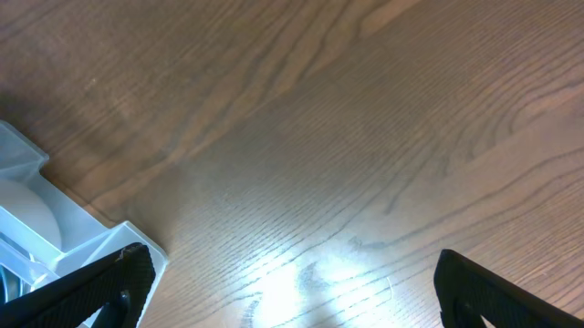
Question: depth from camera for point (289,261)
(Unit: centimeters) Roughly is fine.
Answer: 34 centimeters.

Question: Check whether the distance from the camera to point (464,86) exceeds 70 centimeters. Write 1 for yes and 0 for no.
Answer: 0

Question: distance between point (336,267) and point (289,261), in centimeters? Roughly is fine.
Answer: 6 centimeters.

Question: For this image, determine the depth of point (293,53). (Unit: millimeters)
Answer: 304 millimeters.

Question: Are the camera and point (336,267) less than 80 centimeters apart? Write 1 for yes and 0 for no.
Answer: 1

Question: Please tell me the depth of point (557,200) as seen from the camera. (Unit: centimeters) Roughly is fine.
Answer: 34 centimeters.

